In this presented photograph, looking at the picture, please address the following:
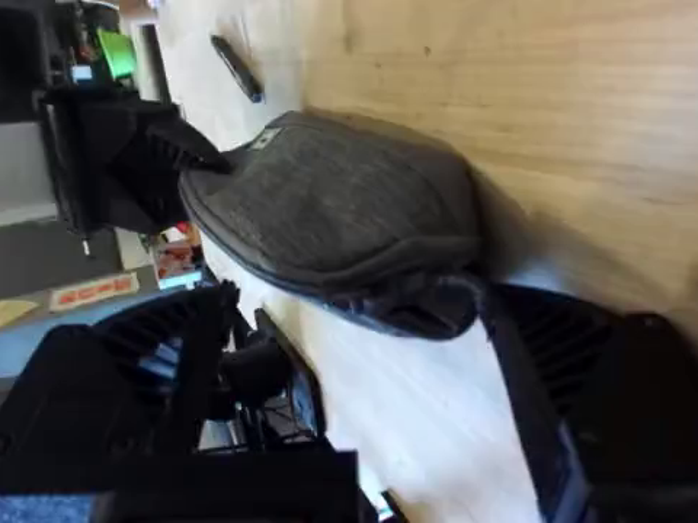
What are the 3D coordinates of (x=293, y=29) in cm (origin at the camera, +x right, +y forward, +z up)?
(-3.8, 35.9, 15.8)

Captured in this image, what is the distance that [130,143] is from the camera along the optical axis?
0.349m

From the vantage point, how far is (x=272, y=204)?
0.244m

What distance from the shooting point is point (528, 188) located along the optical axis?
19.3 cm

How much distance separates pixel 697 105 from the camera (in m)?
0.132

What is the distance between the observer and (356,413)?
17.21 inches

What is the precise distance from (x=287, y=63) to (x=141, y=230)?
15.8cm

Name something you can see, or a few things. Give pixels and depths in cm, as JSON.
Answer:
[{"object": "dark pen", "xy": [236, 69], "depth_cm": 48.4}]

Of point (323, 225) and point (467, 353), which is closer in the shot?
point (323, 225)

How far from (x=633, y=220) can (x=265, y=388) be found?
475 millimetres

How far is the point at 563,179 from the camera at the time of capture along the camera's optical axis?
177mm

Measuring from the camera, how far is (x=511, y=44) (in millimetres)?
183

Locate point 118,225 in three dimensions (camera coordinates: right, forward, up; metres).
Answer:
(-0.166, 0.383, 0.026)

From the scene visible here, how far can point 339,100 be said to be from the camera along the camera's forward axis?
0.319 m

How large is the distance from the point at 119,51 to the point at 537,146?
9.841 ft

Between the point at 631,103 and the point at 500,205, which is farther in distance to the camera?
the point at 500,205

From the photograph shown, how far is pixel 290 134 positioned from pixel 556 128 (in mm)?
164

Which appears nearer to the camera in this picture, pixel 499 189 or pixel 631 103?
pixel 631 103
